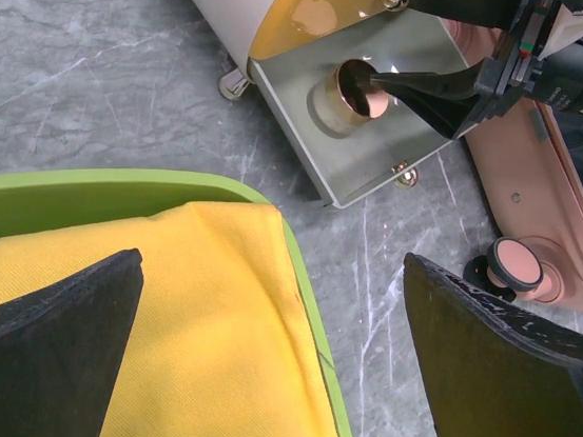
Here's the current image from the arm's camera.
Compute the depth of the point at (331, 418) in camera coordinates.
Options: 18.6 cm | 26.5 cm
26.5 cm
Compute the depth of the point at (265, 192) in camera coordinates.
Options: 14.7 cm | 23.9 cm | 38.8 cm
38.8 cm
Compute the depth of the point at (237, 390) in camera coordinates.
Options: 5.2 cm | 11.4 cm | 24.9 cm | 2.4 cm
24.9 cm
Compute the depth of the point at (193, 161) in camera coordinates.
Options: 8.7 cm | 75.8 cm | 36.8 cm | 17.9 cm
36.8 cm
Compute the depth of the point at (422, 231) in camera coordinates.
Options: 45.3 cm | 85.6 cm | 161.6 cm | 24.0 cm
45.3 cm
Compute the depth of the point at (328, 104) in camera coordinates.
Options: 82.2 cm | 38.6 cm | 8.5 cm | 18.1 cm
38.6 cm
